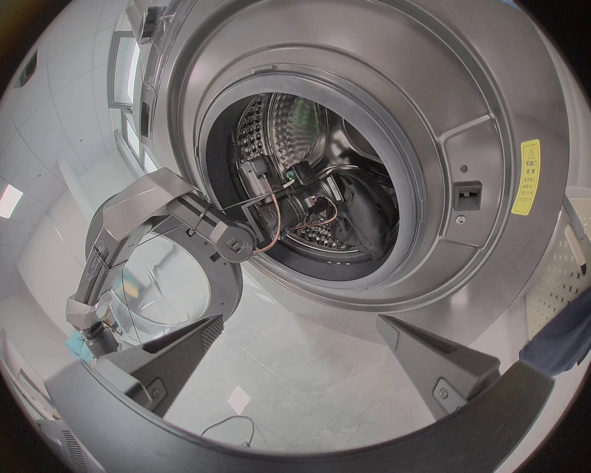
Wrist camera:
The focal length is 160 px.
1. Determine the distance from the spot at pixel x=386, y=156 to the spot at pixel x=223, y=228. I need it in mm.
203 mm
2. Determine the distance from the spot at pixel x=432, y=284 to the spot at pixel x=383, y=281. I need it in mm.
62 mm
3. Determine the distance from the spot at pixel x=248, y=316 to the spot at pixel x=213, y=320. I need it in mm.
760 mm
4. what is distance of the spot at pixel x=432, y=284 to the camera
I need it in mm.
148 mm
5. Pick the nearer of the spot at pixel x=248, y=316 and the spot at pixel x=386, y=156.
the spot at pixel x=386, y=156
